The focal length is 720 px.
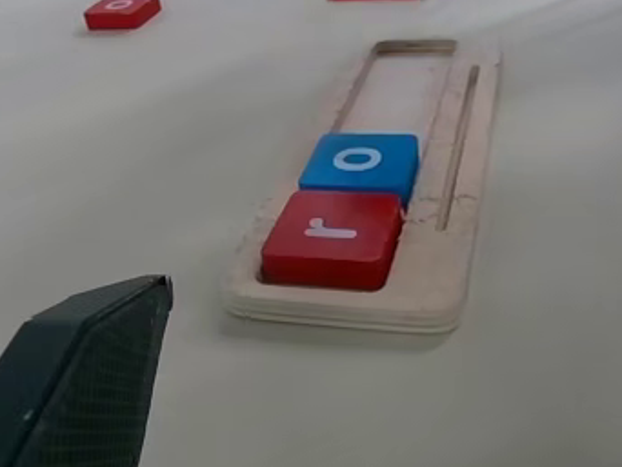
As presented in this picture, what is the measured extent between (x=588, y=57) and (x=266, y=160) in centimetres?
13.5

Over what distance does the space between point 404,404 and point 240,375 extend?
4.0cm

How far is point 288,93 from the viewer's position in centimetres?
28.3

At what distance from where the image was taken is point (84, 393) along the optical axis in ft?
0.237

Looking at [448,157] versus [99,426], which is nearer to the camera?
[99,426]

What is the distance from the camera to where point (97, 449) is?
0.247 ft

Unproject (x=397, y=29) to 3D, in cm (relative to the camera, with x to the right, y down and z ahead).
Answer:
(3.8, -9.0, 31.9)

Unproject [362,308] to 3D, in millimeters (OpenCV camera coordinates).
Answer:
(12, 18, 169)

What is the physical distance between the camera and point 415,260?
0.584ft

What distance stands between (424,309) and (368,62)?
14.8 centimetres

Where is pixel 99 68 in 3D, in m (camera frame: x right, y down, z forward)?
(-0.095, -0.074, 0.331)

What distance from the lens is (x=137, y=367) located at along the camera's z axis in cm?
9.0

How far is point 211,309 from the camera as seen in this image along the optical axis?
0.188 meters

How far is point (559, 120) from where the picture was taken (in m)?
0.239

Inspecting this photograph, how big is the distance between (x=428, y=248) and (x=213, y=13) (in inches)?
9.23

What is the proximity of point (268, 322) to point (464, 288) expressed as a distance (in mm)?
50

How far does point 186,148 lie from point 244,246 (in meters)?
0.076

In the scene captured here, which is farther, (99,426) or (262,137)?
(262,137)

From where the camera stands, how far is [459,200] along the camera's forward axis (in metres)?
0.196

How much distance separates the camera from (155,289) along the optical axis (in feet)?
0.324
